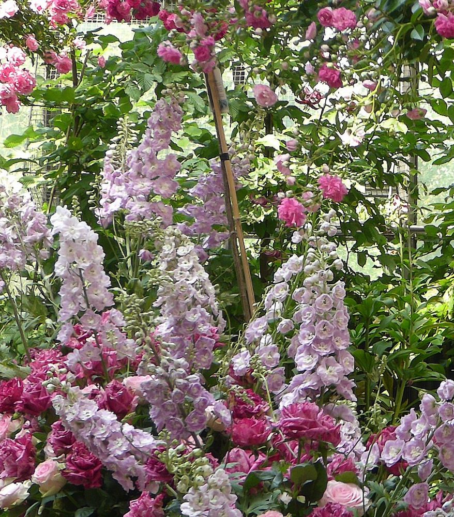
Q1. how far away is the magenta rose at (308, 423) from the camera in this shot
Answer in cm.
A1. 190 cm

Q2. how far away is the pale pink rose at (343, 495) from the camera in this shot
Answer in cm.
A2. 189 cm

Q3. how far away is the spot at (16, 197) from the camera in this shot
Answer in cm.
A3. 263 cm

